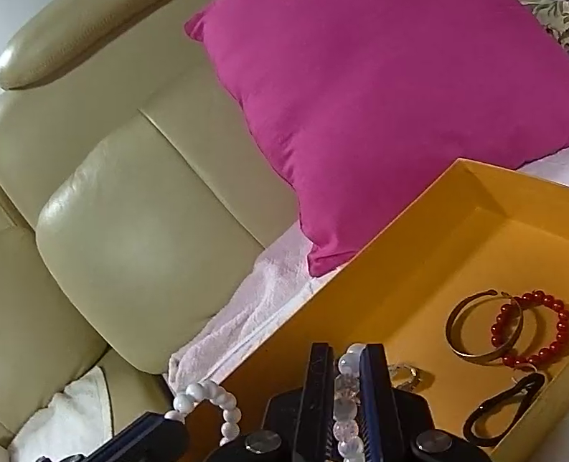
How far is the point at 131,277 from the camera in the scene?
0.514 metres

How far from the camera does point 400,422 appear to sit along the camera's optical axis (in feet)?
0.268

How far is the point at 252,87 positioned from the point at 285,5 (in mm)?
103

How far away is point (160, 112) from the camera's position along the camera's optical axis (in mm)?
542

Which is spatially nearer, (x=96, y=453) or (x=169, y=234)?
(x=96, y=453)

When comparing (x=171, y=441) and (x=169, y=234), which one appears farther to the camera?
(x=169, y=234)

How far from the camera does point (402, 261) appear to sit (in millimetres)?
379

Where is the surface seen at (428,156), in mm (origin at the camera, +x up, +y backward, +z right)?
(70, -389, 132)

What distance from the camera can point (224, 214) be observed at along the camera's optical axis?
1.684 ft

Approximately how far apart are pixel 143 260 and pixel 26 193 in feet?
0.821

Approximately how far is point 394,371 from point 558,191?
0.186 meters

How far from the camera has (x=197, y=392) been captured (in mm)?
194

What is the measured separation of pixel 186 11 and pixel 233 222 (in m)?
0.362

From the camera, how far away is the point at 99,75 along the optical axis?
1.932 feet

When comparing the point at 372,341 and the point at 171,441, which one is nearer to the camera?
the point at 171,441

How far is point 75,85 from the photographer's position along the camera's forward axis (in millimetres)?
584

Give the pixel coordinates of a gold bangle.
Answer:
(477, 331)

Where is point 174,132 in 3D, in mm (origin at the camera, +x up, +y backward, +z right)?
(121, -526, -138)
